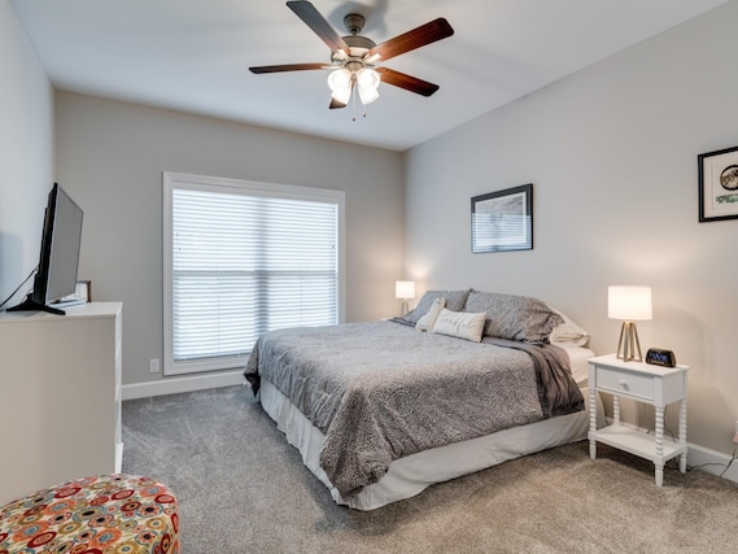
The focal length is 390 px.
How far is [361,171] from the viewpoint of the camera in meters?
4.82

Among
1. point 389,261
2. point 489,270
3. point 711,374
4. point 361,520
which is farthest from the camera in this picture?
point 389,261

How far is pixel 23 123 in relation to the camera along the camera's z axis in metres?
2.43

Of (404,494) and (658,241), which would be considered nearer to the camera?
(404,494)

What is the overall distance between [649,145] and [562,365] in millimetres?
1570

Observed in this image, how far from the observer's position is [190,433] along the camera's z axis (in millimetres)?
2828

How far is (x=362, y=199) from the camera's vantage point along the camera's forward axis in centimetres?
483

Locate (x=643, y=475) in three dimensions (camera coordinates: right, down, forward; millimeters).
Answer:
(1576, 1138, 2287)

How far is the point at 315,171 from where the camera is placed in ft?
14.8

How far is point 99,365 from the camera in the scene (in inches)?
68.1

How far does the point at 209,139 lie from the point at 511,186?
2967mm

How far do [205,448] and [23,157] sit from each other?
218cm

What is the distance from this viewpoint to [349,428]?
1.90 m

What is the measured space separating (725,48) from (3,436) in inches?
161

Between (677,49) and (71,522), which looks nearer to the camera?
(71,522)

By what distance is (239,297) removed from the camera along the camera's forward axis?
4132 millimetres

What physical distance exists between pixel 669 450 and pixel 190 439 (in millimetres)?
2986

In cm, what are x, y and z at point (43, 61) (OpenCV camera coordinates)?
(-238, -157, 284)

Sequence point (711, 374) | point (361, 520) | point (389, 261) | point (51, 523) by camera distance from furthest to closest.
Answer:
point (389, 261) > point (711, 374) > point (361, 520) > point (51, 523)

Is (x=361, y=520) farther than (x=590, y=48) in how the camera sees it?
No

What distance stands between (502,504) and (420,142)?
153 inches

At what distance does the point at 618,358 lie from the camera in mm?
2535

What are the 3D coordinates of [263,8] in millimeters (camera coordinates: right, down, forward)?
(-610, -1557, 2276)
